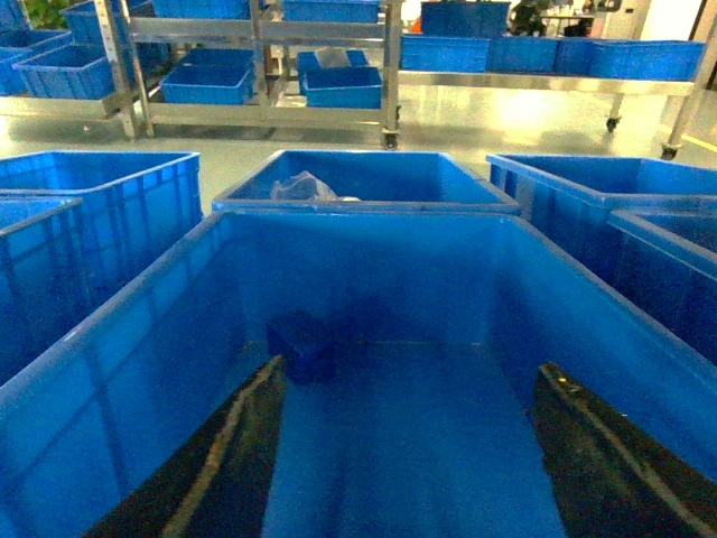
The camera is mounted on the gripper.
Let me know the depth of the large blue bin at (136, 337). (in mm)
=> ~276 millimeters
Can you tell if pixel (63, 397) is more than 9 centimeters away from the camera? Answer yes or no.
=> Yes
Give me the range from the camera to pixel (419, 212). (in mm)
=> ~479 millimeters
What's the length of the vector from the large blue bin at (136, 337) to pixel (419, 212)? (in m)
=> ~0.302 meters
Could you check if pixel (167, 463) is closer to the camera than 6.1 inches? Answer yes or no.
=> Yes
